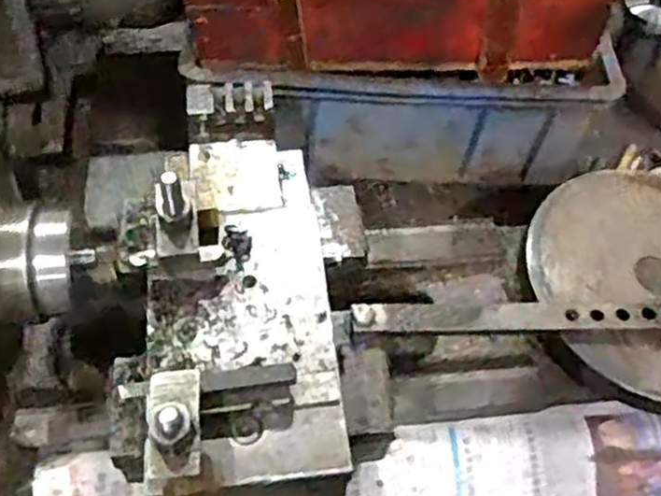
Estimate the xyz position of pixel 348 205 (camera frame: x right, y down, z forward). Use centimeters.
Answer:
(1.4, -3.5, 58.6)

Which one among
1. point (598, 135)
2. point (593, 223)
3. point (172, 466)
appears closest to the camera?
point (172, 466)

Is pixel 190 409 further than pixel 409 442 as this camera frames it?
No

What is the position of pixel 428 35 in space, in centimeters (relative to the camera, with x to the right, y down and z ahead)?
(8.6, -18.9, 64.5)

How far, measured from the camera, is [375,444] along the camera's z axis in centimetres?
52.1

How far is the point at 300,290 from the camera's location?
1.571 ft

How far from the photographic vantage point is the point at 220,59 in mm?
658

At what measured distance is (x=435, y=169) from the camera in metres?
0.756

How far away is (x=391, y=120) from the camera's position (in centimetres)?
69.9

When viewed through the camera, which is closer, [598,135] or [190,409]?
[190,409]

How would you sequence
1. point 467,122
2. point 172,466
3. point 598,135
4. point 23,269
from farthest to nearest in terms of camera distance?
point 598,135
point 467,122
point 23,269
point 172,466

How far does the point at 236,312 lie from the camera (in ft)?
1.542

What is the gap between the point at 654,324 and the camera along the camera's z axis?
1.744 feet

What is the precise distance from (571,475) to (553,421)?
4.2cm

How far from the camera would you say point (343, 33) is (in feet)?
2.108

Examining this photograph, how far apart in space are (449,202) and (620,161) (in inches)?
7.88

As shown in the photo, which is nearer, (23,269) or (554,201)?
(23,269)

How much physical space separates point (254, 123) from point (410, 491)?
311 mm

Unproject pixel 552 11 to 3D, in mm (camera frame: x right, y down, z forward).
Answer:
(184, -197, 605)

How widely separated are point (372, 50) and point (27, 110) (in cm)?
32.2

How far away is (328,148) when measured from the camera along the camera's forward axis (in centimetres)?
75.3

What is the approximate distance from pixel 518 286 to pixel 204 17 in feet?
1.160

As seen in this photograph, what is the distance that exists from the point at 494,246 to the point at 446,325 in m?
0.111
